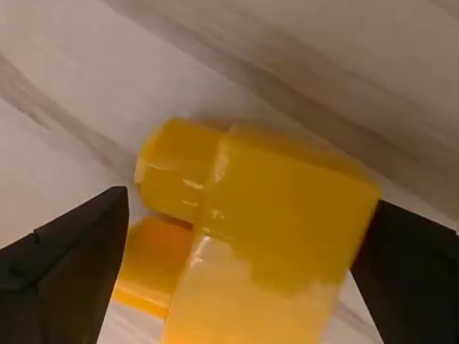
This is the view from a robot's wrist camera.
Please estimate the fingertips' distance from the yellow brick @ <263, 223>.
~2.5 cm

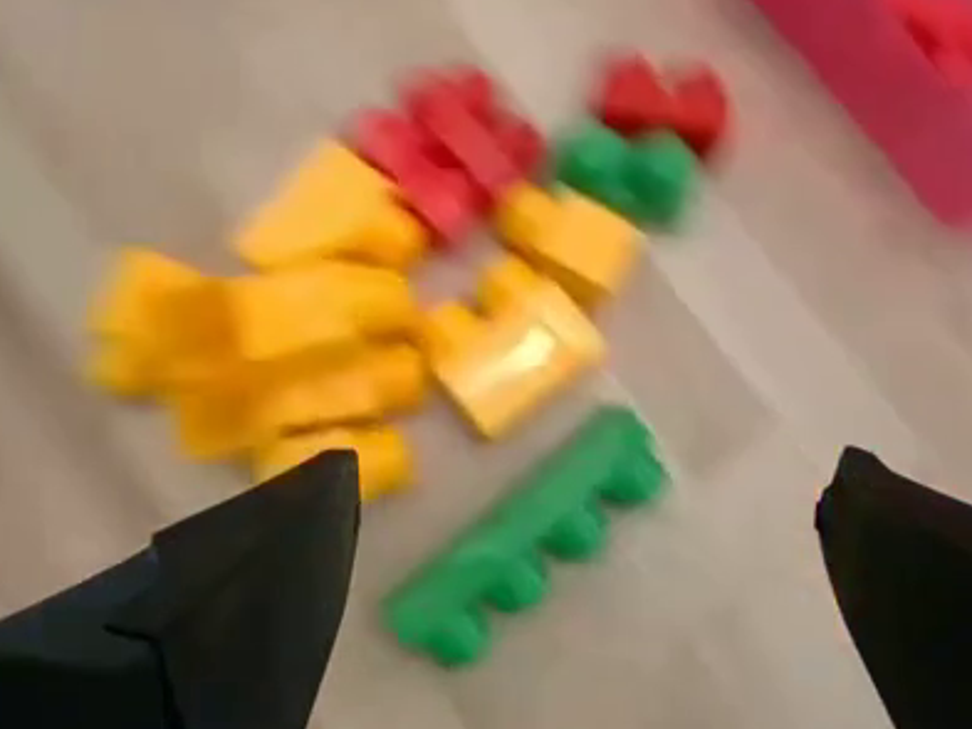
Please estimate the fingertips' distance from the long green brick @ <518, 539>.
~22.0 cm

